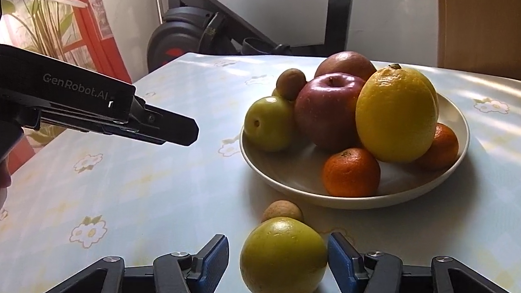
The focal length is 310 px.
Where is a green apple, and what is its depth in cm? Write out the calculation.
Pixel: (269, 126)
Edges: (269, 96), (269, 151)
Size in the image = 151 − 96 = 55 px
True size ≈ 4.6 cm
Depth = focal length × true size ÷ size in the image = 310 × 4.6 ÷ 55 = 25.9 cm
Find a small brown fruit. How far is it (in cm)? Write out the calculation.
Pixel: (290, 82)
Edges: (281, 96), (299, 70)
Size in the image = √((299 − 281)² + (96 − 70)²) = 32 px
True size ≈ 2.7 cm
Depth = focal length × true size ÷ size in the image = 310 × 2.7 ÷ 32 = 26.2 cm
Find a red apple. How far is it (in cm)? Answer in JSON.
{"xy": [324, 108], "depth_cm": 22.2}
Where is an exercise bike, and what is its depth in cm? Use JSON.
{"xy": [198, 23], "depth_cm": 93.3}
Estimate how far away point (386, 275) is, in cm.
8.2
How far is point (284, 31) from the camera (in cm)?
113.6
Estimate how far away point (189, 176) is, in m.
0.279
